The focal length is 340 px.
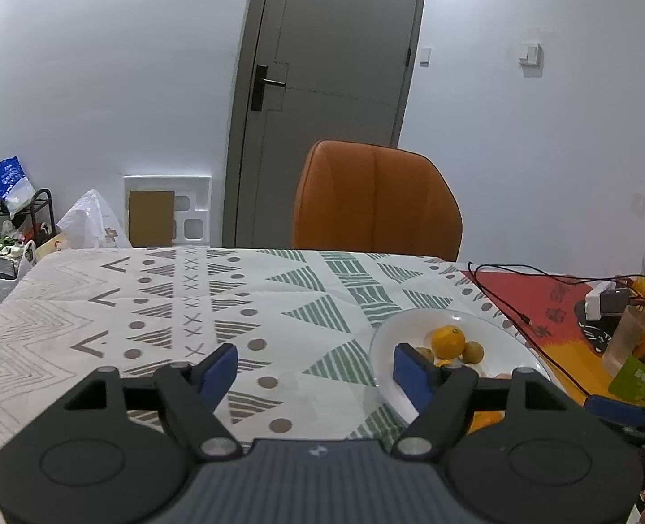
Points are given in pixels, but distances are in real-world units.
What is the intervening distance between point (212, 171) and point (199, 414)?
1.639 metres

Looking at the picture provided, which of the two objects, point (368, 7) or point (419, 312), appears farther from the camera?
point (368, 7)

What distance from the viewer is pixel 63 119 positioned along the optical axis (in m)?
1.170

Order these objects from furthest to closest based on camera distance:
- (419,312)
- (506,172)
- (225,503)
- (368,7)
(368,7)
(506,172)
(419,312)
(225,503)

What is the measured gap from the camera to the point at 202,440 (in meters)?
0.059

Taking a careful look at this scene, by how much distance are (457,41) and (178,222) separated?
1.600 meters

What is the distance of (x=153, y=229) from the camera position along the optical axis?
152.2 centimetres

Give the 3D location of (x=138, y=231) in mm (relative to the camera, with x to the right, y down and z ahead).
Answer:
(-927, -157, 1498)

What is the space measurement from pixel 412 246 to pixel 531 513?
85.8cm

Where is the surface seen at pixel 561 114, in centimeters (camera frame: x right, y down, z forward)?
(72.1, -45.0, 73.7)

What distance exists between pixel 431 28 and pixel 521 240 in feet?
3.854

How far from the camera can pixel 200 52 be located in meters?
1.254

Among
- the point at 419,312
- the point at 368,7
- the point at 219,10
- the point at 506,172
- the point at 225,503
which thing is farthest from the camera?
the point at 368,7

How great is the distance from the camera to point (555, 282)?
2.073 feet

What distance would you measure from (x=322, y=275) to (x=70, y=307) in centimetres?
33.9

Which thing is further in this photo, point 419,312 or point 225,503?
point 419,312

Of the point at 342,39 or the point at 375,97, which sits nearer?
the point at 342,39

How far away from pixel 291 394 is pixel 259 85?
150.9 centimetres

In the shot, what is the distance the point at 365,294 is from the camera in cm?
43.7

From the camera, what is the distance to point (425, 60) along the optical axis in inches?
55.58

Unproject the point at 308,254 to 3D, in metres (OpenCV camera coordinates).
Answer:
(-0.022, -0.011, 0.522)

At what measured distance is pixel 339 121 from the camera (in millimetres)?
1590

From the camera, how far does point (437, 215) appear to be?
2.740 feet
